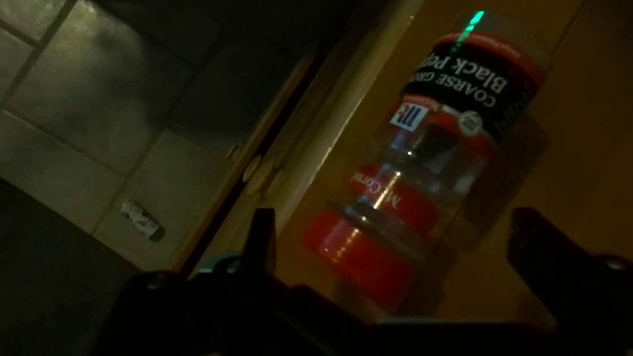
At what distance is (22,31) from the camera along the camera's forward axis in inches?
36.66

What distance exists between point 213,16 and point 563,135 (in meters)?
0.911

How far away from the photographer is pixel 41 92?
0.951 meters

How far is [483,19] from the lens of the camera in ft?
0.622

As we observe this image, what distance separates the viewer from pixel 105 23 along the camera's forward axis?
3.158 ft

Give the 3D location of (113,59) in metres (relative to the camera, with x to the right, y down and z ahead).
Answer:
(-0.460, -0.268, 0.974)

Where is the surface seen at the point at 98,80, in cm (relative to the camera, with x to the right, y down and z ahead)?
(-49.1, -22.0, 97.2)

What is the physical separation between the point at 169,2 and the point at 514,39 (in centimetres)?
96.8

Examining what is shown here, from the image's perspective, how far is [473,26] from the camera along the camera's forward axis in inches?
7.46

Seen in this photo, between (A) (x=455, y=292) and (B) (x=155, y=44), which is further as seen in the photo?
(B) (x=155, y=44)

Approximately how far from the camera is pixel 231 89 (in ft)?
3.372

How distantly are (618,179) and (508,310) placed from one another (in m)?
0.108

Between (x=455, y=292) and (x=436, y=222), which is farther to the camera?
(x=455, y=292)

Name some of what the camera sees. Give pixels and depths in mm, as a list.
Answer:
- black-and-red pepper label [465,85]: 181 mm
- red container [433,155]: 182 mm
- small printed cylinder [139,220]: 1006 mm
- tiled floor [107,124]: 985 mm

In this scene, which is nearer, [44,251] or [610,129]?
[610,129]

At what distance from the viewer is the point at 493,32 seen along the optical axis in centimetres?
18.5

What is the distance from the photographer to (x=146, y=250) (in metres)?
1.021

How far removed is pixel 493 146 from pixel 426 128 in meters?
0.030
